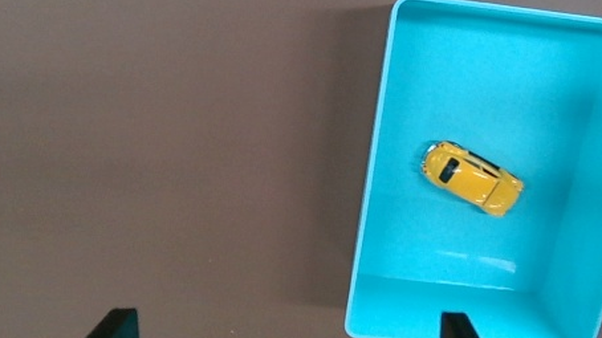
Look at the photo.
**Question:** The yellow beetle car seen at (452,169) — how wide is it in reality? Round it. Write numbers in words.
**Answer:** Four centimetres

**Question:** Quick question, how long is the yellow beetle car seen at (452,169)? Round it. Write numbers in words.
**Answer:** Ten centimetres

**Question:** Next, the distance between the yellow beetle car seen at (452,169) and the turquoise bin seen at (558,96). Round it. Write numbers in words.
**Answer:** Fourteen centimetres

